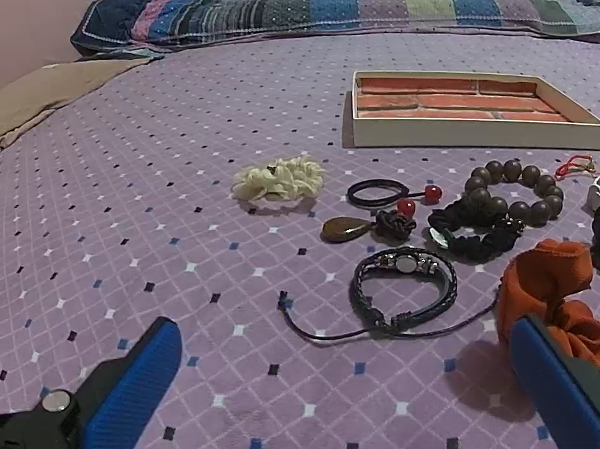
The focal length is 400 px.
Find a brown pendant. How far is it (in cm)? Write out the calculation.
Position in the image: (340, 229)
Endpoints: (322, 230), (370, 230)
Span in the image = 370 - 322 = 48 px
True span ≈ 3.8 cm
Distance = focal length · true span / span in the image = 400 · 3.8 / 48 = 31.7 cm
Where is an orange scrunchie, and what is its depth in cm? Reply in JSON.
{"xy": [546, 273], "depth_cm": 17.8}
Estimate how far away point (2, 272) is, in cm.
27.2
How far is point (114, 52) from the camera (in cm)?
117.9
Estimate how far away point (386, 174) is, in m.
0.396
